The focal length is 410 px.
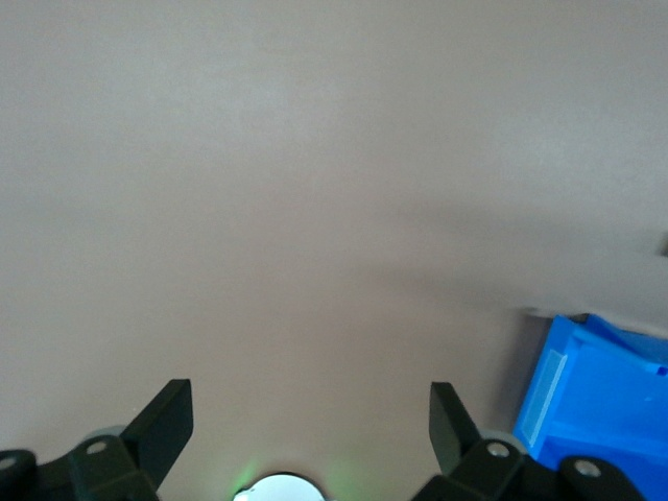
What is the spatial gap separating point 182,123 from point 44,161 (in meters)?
0.23

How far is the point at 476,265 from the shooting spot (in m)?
0.60

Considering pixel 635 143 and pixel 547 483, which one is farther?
pixel 635 143

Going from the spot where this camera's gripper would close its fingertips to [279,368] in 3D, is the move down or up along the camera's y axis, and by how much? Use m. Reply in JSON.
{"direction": "down", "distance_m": 0.124}

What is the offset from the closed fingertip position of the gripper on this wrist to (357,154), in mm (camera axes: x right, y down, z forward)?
(39, -204, 409)

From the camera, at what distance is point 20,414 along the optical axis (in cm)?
71.7

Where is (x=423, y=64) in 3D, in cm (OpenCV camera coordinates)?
(11.5, -25.5, 53.8)

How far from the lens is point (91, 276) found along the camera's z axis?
0.64 meters

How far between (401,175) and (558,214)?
23.2 cm

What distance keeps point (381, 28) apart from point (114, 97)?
387 millimetres

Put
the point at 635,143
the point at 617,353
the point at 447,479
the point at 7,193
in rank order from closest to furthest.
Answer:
the point at 447,479 → the point at 617,353 → the point at 635,143 → the point at 7,193

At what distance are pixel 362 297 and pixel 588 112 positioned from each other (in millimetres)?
404

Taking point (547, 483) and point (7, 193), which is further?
point (7, 193)

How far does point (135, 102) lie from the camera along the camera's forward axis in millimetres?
573

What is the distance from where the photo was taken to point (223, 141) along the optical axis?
58.0 centimetres

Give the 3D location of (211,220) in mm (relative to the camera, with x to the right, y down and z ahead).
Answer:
(-190, -52, 609)

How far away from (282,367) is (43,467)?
0.57 metres

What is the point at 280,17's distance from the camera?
0.53 m

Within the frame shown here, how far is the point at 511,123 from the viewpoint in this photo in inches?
21.62

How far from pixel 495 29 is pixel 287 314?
494 mm

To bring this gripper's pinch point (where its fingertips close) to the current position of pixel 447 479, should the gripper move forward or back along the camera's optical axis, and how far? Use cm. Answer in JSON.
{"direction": "back", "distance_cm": 7.7}

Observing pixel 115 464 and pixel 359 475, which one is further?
pixel 359 475

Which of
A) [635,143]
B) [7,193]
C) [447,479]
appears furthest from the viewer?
[7,193]

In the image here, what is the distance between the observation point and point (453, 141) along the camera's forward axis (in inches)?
22.01

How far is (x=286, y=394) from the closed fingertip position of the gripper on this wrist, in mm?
540

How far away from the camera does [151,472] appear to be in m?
0.12

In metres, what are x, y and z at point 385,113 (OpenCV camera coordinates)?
(0.067, -0.195, 0.556)
